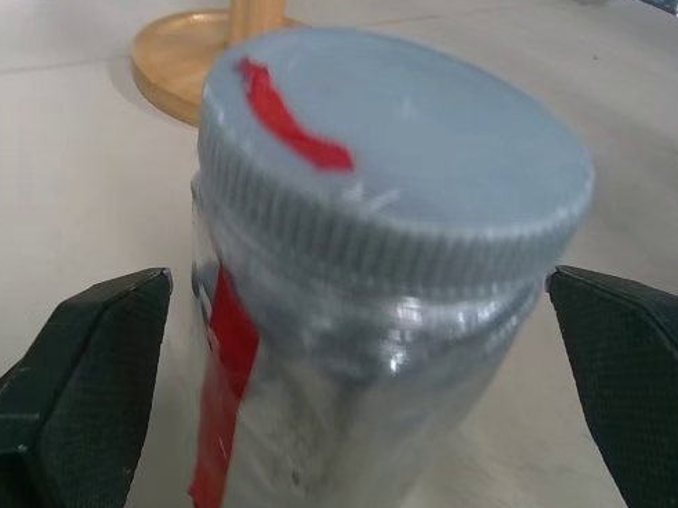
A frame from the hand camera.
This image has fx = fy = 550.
the red keychain seen at (225, 396) z distance from camera (centimetres): 8
depth to the grey screw lid seen at (401, 145) (centimetres): 6
lens-to-spot at pixel (305, 487) distance (centimetres): 9
the spot at pixel (403, 333) depth estimate (centimetres): 7
